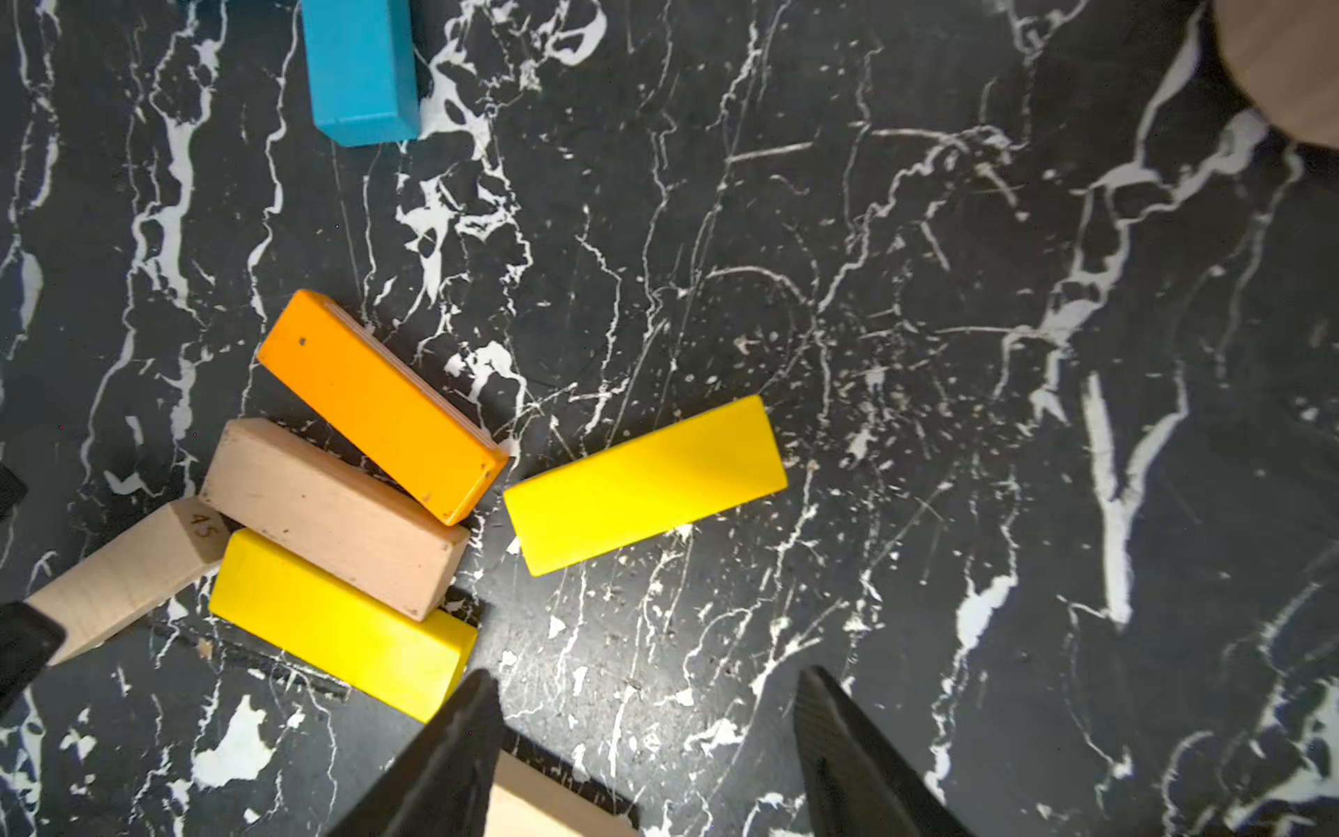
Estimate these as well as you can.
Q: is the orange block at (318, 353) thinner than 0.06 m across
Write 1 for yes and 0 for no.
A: 1
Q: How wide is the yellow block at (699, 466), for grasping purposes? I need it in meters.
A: About 0.029 m, judging by the image.
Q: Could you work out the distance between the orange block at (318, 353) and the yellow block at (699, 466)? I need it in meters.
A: Estimated: 0.133 m.
